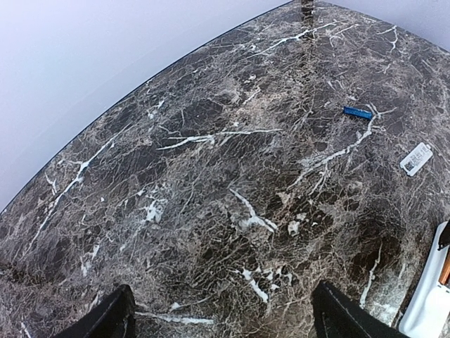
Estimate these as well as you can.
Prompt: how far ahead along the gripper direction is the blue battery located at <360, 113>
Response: 23.6 cm

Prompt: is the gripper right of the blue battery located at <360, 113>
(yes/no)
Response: no

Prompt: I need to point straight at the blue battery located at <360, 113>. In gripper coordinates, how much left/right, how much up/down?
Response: 19.2 cm right, 4.1 cm up

